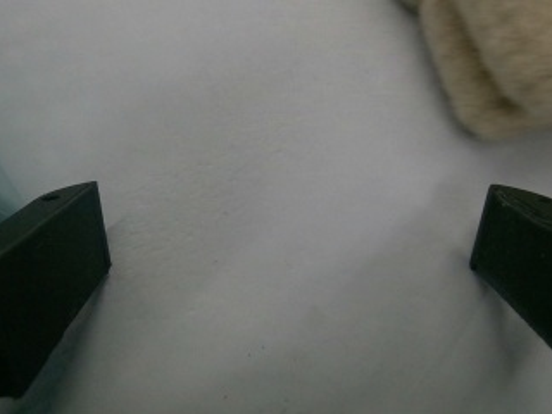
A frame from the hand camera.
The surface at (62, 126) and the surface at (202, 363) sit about 8.0 cm from each other.
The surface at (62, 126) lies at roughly 11.0 cm from the camera.
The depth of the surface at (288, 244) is 9.9 cm.
